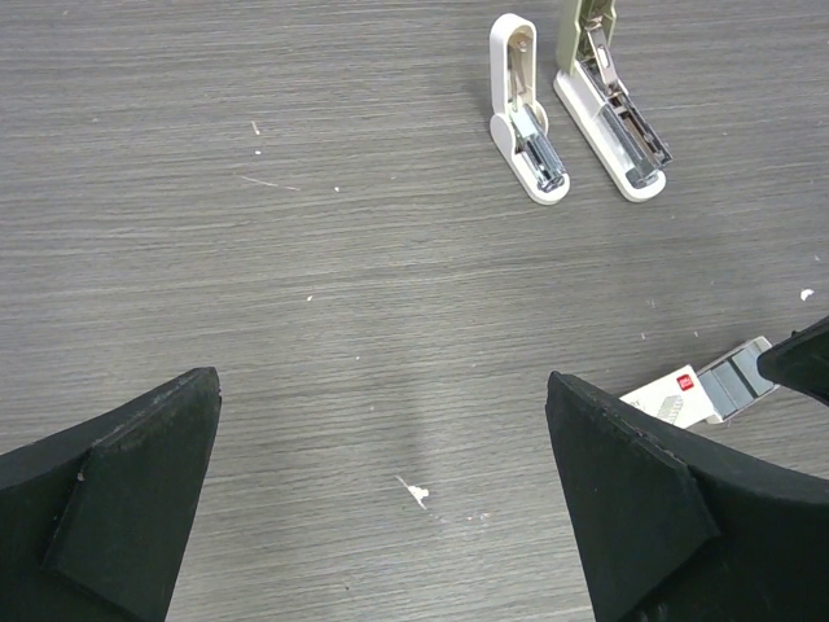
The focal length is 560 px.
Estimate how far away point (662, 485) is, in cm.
8.6
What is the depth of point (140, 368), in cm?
31.6
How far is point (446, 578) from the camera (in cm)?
29.9
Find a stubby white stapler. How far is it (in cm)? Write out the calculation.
Location: (518, 122)
Edges: (491, 117), (542, 106)
Span in pixels = sqrt((542 - 491)^2 + (117 - 106)^2) = 52 px
Physical span: about 3.2 cm
Depth = focal length * physical span / span in pixels = 560 * 3.2 / 52 = 34.5 cm
